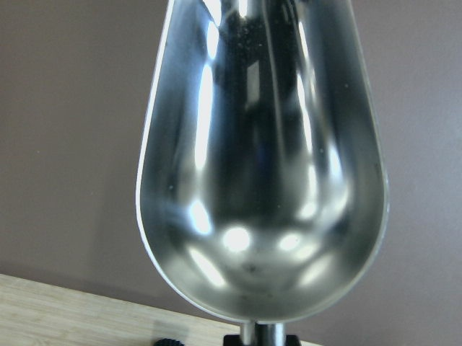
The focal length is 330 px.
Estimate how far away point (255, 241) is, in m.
0.135
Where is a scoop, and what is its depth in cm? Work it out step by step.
Pixel: (262, 205)
Edges: (138, 171), (384, 171)
Size in the image = 384 - 138 = 246 px
Actual size ≈ 9.9 cm
Distance from the camera = focal length × actual size / size in the image = 330 × 9.9 / 246 = 13.3 cm
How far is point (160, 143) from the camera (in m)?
0.128
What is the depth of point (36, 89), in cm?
28.2
